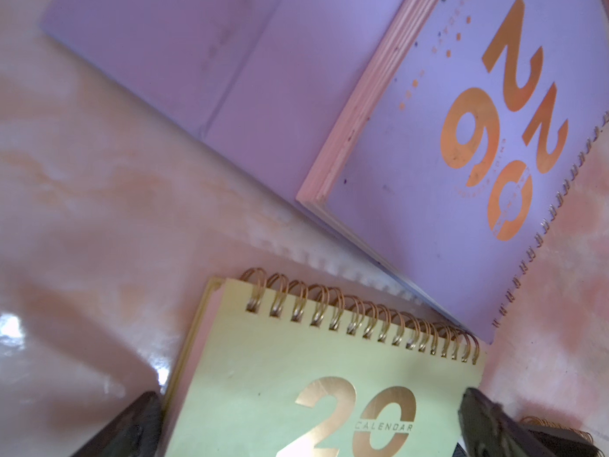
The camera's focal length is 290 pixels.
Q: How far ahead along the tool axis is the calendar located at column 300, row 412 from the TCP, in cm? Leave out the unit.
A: 0.7
